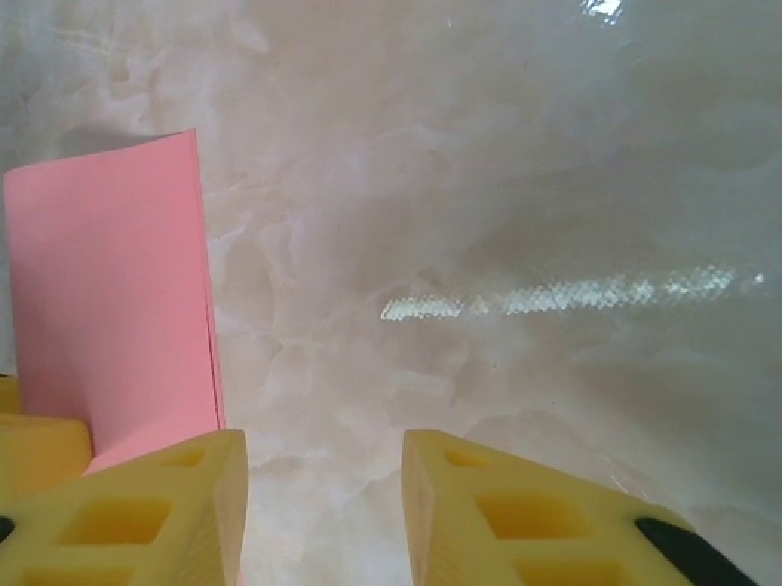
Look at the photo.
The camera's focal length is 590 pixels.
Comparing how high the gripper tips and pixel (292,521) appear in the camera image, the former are higher.
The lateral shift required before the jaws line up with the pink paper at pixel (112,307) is 6.9 centimeters to the left.
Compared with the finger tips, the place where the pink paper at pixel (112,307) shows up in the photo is higher.
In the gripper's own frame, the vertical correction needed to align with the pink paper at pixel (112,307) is 3.2 centimeters down.
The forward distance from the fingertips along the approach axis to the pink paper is 9.3 centimeters.
